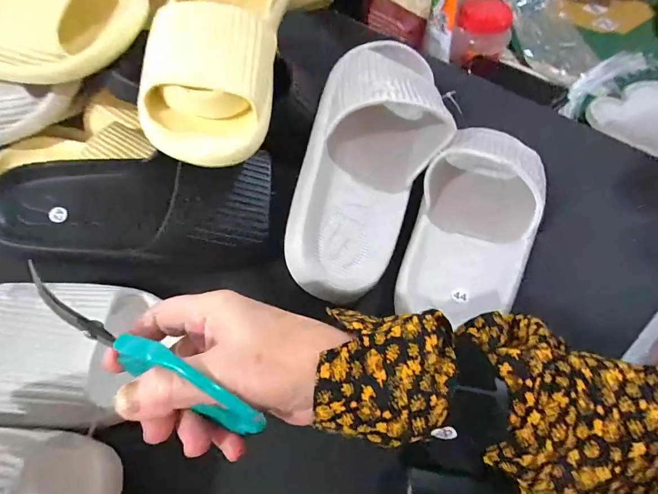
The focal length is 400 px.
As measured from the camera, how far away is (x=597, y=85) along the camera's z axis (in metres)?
0.791

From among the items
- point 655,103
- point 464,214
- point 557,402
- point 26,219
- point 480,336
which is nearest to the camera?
point 557,402

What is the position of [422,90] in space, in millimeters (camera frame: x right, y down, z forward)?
(85, -143, 368)

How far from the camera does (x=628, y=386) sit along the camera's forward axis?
0.718 feet

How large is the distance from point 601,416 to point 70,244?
1.280 feet

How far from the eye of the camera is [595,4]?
3.393 feet

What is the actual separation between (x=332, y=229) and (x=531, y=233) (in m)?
0.173

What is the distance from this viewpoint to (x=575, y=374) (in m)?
0.219

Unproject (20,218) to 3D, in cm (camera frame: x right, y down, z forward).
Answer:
(-25.1, -2.3, 32.8)

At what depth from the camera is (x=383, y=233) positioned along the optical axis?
0.350 meters

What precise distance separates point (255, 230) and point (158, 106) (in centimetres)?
12.4

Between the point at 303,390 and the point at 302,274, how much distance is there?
12.7 centimetres

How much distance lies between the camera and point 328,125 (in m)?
0.350

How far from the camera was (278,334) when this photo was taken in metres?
0.197

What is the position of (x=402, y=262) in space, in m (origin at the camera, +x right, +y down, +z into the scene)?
(0.063, 0.013, 0.341)

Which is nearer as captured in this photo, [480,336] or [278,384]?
[278,384]

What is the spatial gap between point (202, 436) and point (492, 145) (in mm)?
342

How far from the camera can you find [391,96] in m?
0.342

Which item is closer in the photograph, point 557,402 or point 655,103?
point 557,402

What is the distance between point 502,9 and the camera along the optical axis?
680mm

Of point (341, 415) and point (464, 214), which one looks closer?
point (341, 415)

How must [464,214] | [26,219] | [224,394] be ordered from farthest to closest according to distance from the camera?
[464,214] → [26,219] → [224,394]

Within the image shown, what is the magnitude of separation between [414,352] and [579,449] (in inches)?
4.13
